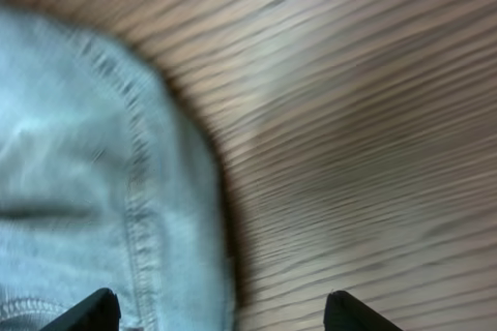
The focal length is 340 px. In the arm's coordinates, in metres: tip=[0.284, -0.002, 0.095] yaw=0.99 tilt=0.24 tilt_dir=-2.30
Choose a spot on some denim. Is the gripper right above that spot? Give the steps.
Denim: pixel (56, 175)
Spot straight below the gripper: (265, 177)
Offset right in the image ≈ -0.128 m
Offset up in the image ≈ -0.007 m
Image right, in the arm's axes = (cos(yaw), sin(yaw)) = (cos(0.99), sin(0.99)) = (0.549, 0.836)
Image up, in the arm's axes = (-sin(yaw), cos(yaw)) = (-0.836, 0.549)
Move = offset right × image right + offset up × image up = -0.128 × (0.549, 0.836) + (-0.007) × (-0.836, 0.549) = (-0.064, -0.111) m
Target = tip + move = (0.284, -0.002) + (-0.064, -0.111) = (0.220, -0.113) m
Length of the move = √((-0.064)² + (-0.111)²) = 0.128 m
Lined up (within 0.02 m)? 0.128 ≥ 0.02, so no
